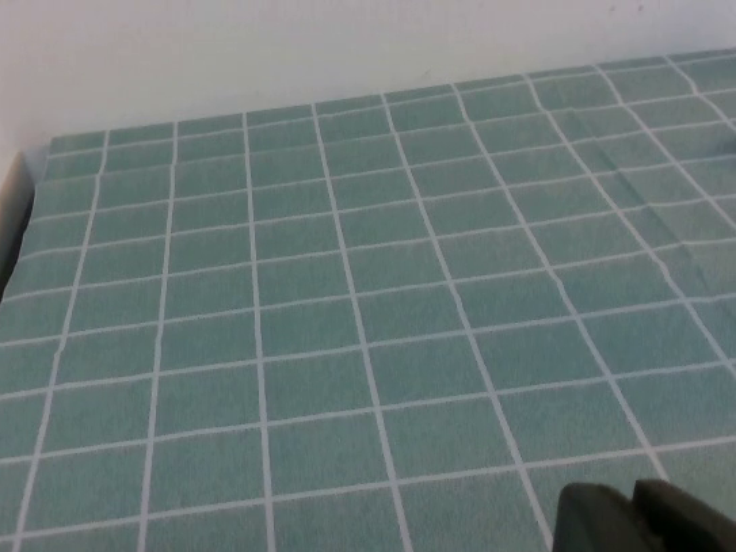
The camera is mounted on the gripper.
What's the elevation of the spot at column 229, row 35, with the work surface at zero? About 5.4cm
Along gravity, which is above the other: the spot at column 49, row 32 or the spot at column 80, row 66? The spot at column 49, row 32
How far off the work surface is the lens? About 24.3cm
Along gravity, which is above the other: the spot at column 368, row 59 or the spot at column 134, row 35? The spot at column 134, row 35
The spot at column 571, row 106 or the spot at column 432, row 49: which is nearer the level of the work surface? The spot at column 571, row 106
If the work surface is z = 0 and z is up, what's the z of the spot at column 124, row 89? About 2.8cm
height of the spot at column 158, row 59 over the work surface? About 4.5cm
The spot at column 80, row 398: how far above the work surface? About 0.0cm
